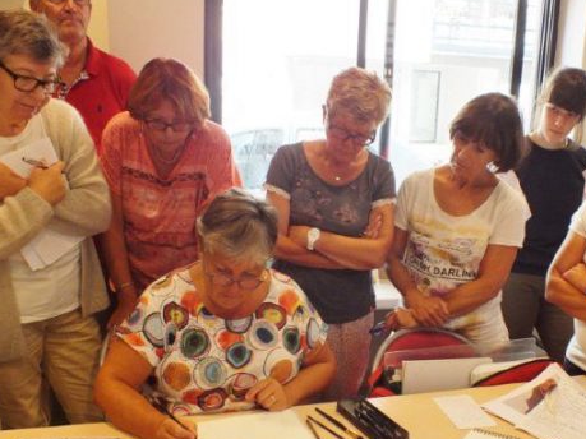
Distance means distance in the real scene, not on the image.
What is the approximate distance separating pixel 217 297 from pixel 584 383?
1060 millimetres

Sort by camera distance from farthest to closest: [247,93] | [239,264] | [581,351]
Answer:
[247,93] → [581,351] → [239,264]

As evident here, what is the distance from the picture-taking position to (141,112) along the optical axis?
184cm

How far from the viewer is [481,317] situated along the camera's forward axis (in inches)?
77.6

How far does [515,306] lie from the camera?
2490 millimetres

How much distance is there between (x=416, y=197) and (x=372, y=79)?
0.41 meters

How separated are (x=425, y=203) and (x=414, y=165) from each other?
1.86 meters

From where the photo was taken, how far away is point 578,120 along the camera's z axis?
2508mm

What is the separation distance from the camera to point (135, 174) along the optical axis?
1.93 metres

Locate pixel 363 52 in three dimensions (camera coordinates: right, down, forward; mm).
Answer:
(413, -963, 3626)

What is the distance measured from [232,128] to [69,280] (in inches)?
74.6

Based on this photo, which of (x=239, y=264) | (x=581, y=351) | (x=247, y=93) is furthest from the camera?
(x=247, y=93)

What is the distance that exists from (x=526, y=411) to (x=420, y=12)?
9.09 feet

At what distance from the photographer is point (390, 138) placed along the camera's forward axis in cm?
377

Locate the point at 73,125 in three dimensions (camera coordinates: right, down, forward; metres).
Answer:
(-0.62, -0.26, 1.85)

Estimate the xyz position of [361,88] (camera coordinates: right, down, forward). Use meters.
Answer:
(0.21, -0.40, 1.91)

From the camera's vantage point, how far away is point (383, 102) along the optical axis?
1.94 metres

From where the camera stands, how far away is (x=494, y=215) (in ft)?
6.34

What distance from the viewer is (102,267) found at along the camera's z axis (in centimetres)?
205

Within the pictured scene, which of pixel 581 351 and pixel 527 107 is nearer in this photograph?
pixel 581 351

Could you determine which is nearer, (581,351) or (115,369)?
(115,369)

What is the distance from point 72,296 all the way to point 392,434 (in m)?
1.02

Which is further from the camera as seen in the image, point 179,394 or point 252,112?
point 252,112
